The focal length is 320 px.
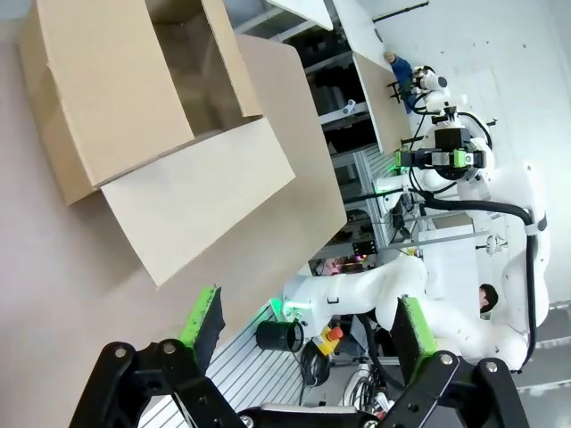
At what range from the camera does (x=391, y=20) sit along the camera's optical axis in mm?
2992

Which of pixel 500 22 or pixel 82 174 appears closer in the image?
pixel 82 174

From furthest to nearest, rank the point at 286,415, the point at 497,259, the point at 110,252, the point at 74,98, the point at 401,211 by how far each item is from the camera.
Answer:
the point at 497,259, the point at 401,211, the point at 110,252, the point at 74,98, the point at 286,415

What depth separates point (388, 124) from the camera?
1.918 meters

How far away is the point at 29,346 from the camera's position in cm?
27.4

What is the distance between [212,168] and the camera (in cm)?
45.0

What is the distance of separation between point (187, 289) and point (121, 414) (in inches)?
17.19

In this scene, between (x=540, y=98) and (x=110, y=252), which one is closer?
(x=110, y=252)

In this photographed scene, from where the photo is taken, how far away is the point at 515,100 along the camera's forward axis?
8.786 ft

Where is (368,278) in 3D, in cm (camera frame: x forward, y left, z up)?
(80.8, -21.5, -15.5)

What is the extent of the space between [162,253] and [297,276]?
58.6cm

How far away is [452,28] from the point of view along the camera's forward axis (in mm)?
2736

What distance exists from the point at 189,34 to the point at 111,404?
64.7 cm

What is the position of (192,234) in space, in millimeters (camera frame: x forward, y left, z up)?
(399, 118, -19)

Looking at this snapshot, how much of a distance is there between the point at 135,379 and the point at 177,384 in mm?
21

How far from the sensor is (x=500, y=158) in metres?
2.949

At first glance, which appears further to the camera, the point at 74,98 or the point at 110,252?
the point at 110,252

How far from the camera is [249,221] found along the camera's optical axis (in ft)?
2.154

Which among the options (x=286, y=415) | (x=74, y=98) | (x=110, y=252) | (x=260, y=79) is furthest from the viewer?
(x=260, y=79)

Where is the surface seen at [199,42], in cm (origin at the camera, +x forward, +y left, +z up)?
(53.6, 16.3, 33.4)

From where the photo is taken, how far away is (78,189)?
0.314 m

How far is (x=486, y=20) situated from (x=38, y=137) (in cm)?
387.7

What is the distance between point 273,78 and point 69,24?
0.651 m
